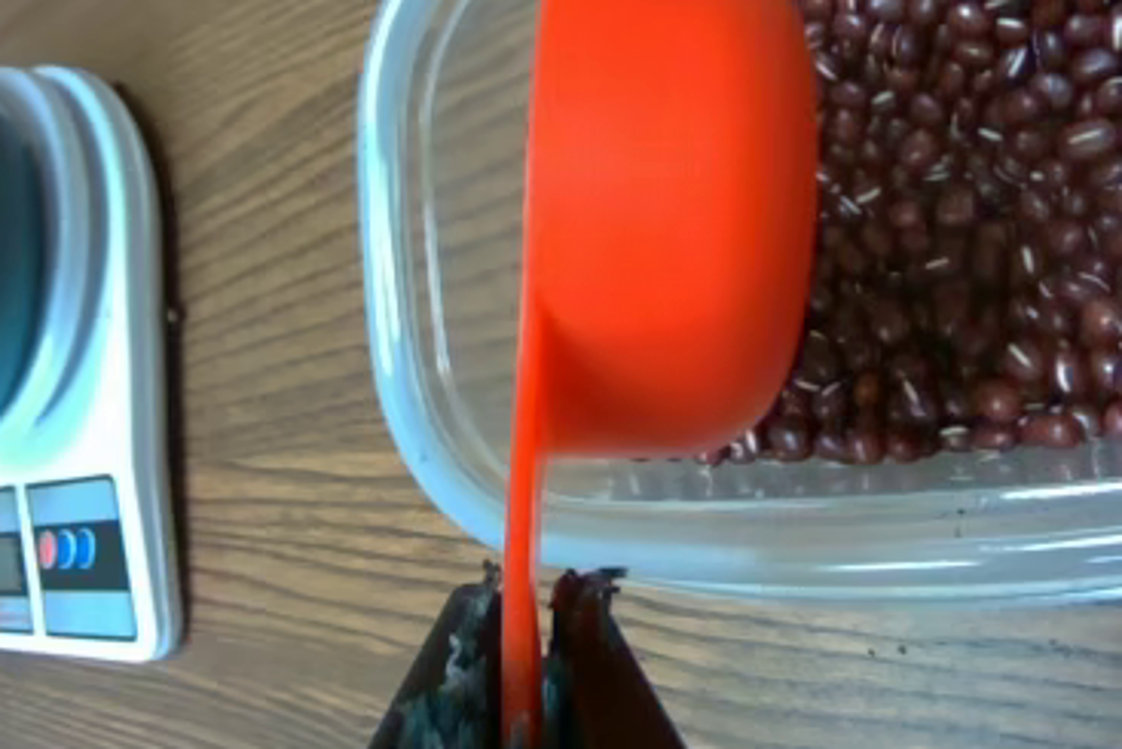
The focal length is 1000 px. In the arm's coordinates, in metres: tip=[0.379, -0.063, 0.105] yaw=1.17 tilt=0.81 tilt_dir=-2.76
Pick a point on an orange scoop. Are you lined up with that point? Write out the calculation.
Orange scoop: at (671, 191)
Where the gripper would land if it went straight down: (752, 573)
Gap right in the image ≈ 0.013 m, ignoring height (the point only appears left of the landing spot because of the viewpoint)
Gap up in the image ≈ 0.042 m
Image right, in the arm's axes = (cos(yaw), sin(yaw)) = (cos(1.17), sin(1.17)) = (0.390, 0.921)
Image up, in the arm's axes = (-sin(yaw), cos(yaw)) = (-0.921, 0.390)
Move = gap right × image right + gap up × image up = 0.013 × (0.390, 0.921) + 0.042 × (-0.921, 0.390) = (-0.034, 0.028) m
New position = tip + move = (0.379, -0.063) + (-0.034, 0.028) = (0.345, -0.035) m
Length of the move = √((-0.034)² + 0.028²) = 0.044 m
Lined up (within 0.02 m)? 0.044 ≥ 0.02, so no
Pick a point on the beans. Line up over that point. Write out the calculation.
Beans: at (1111, 191)
Where the gripper would land if it went straight down: (752, 573)
Gap right in the image ≈ 0.038 m
Gap up in the image ≈ 0.054 m
Image right, in the arm's axes = (cos(yaw), sin(yaw)) = (cos(1.17), sin(1.17)) = (0.390, 0.921)
Image up, in the arm's axes = (-sin(yaw), cos(yaw)) = (-0.921, 0.390)
Move = gap right × image right + gap up × image up = 0.038 × (0.390, 0.921) + 0.054 × (-0.921, 0.390) = (-0.035, 0.056) m
New position = tip + move = (0.379, -0.063) + (-0.035, 0.056) = (0.344, -0.007) m
Length of the move = √((-0.035)² + 0.056²) = 0.066 m
Lined up to begin with (within 0.02 m)? 0.066 ≥ 0.02, so no
